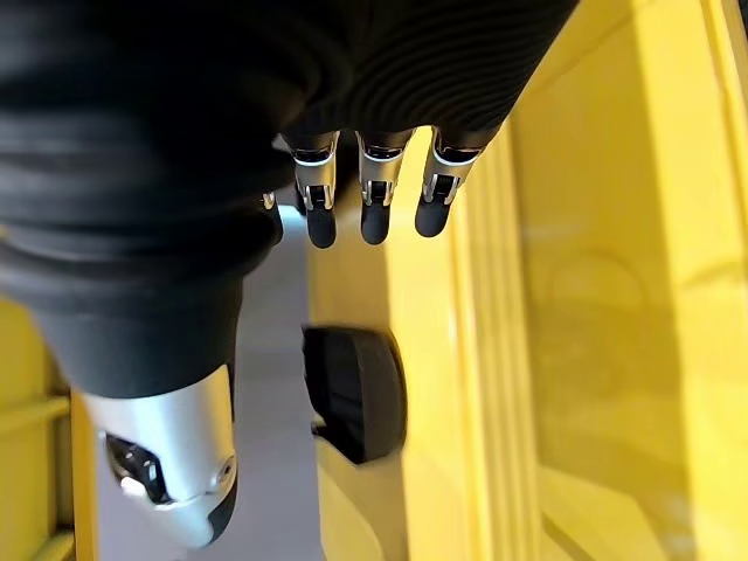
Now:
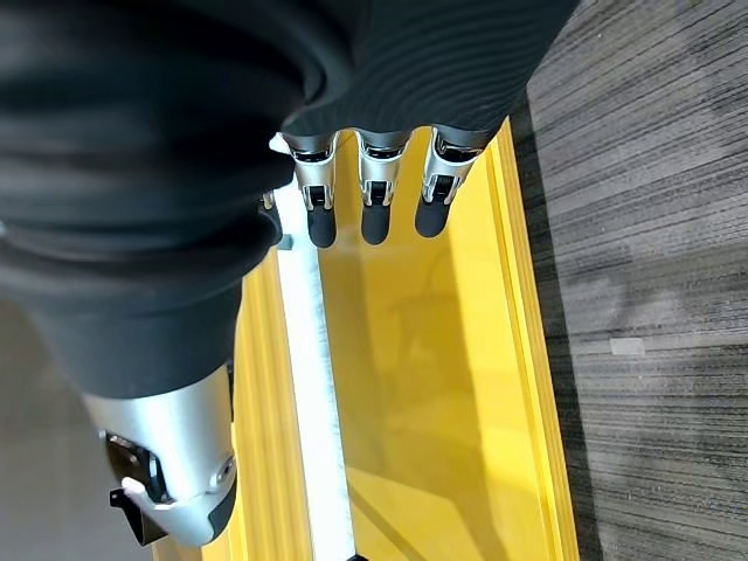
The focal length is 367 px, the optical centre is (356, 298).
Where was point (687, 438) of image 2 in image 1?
out of view
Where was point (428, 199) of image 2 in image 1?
on the gripper
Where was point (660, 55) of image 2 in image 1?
out of view
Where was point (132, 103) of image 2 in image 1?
on the gripper
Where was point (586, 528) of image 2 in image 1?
out of view
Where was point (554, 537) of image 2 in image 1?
out of view
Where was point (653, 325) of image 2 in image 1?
out of view
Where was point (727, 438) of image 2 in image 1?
out of view
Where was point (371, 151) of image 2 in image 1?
on the gripper
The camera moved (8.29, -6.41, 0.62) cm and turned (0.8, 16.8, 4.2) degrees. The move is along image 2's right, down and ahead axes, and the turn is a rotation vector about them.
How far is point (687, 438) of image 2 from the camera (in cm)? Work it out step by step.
In image 1: out of view, so can't triangulate
Estimated depth ≈ 34.8 cm
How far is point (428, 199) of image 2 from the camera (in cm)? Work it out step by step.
In image 1: it moves with the camera, so can't triangulate
Estimated depth ≈ 15.2 cm
